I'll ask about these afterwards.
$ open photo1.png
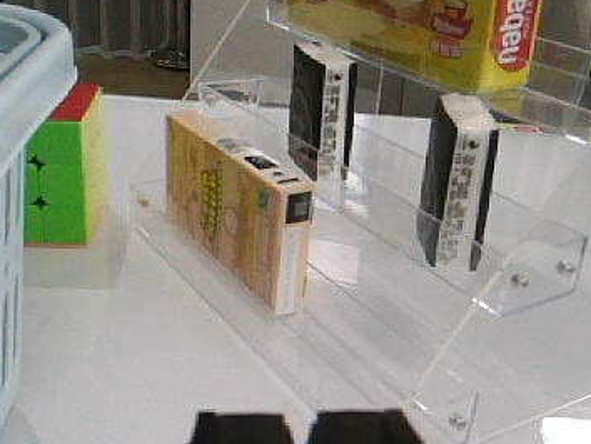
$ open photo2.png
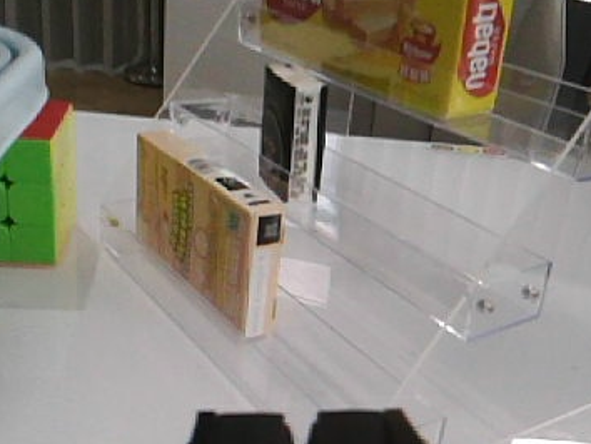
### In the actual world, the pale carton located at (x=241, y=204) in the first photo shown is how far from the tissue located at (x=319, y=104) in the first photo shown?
3.0 inches

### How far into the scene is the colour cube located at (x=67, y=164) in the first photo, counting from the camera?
21.2 inches

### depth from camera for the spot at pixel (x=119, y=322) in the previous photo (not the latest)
19.1 inches

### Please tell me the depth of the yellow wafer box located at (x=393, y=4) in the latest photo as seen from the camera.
18.6 inches

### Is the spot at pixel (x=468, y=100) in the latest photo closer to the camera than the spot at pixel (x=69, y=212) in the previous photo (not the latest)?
yes

